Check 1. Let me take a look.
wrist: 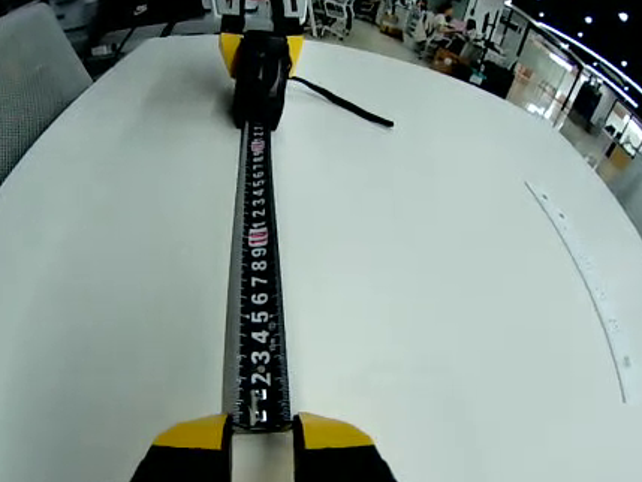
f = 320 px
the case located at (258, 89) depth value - 0.244 m.
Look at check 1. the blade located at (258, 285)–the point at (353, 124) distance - 0.229 m.
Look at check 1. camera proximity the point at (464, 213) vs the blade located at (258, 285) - The blade located at (258, 285).
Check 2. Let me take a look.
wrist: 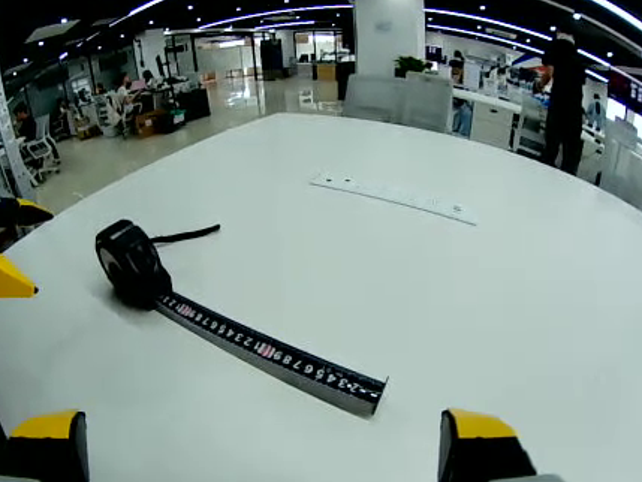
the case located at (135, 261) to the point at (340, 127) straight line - 0.791 m.
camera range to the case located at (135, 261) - 0.273 m.
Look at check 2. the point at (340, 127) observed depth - 0.930 m.
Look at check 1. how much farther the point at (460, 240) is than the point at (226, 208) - 0.037 m.
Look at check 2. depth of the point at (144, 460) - 0.163 m.
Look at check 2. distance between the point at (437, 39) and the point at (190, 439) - 7.007 m.
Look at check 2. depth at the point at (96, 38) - 4.010 m.
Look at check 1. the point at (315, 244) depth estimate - 0.195 m.
